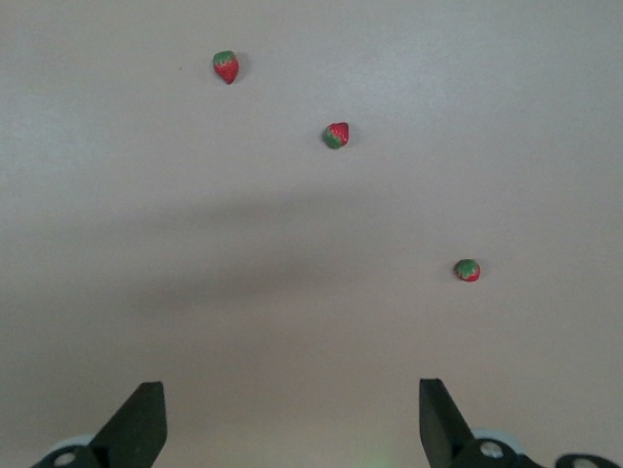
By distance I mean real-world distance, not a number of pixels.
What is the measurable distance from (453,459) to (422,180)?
0.511 meters

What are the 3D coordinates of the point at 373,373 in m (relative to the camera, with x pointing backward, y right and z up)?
(-0.661, 0.095, -0.213)

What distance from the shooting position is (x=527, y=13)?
53.3cm

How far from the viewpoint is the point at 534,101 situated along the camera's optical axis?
557 mm

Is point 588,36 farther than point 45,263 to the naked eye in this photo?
No

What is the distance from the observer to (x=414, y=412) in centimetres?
67.4

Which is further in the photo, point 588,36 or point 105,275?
point 105,275

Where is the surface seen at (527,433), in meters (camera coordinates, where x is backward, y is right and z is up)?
(-0.672, 0.341, -0.315)

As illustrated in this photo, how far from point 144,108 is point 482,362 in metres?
0.609

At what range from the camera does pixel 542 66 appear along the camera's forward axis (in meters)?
0.546

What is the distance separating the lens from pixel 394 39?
21.59 inches

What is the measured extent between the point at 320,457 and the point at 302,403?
4.07 inches

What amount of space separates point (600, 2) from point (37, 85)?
29.08 inches

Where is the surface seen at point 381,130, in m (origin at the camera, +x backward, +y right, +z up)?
(-0.576, 0.094, 0.139)

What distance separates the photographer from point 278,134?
1.916ft

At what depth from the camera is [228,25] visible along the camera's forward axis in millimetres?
555

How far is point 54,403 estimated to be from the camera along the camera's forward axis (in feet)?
2.281

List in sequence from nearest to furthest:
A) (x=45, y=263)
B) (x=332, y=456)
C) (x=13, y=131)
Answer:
1. (x=13, y=131)
2. (x=45, y=263)
3. (x=332, y=456)

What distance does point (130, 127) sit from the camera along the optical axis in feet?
1.935

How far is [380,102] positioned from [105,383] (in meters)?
0.593

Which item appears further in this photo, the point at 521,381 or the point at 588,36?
the point at 521,381

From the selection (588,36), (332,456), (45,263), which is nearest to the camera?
(588,36)

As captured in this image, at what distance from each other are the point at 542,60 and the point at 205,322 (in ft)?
1.930
